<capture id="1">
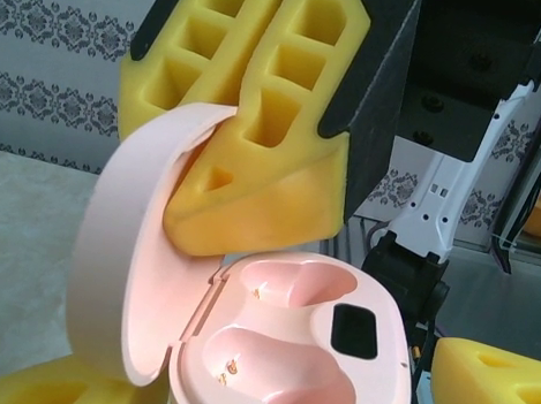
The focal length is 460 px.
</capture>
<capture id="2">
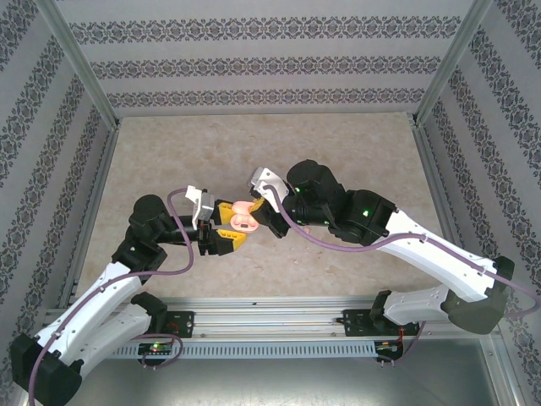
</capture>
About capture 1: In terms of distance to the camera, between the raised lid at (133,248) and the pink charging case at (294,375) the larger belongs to the pink charging case.
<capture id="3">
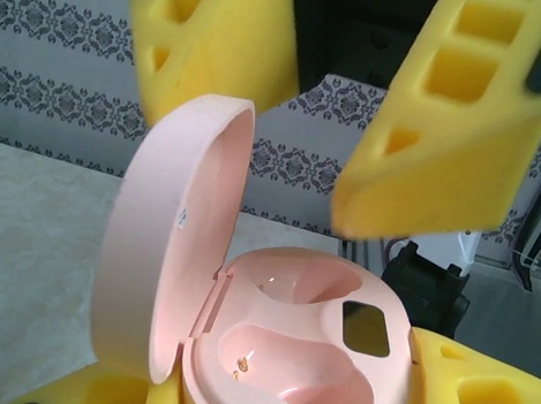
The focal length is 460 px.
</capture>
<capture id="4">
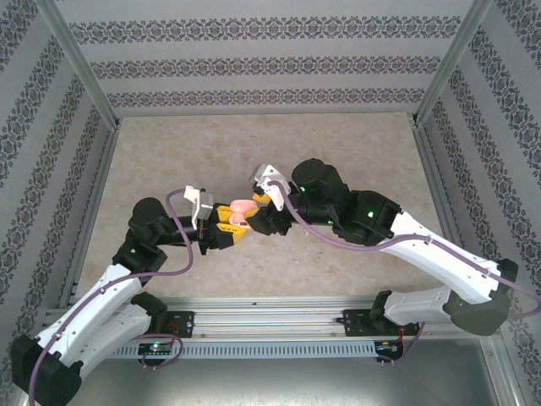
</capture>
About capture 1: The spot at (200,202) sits 85 mm from the camera.
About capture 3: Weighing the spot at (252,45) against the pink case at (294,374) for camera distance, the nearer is the pink case at (294,374).
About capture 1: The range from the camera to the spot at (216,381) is 69 mm.
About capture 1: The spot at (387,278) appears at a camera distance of 462 mm.
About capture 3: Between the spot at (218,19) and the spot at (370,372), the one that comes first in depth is the spot at (370,372).
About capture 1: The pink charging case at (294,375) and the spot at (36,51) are 834 mm apart.
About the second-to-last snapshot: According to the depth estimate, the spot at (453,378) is 69 mm from the camera.
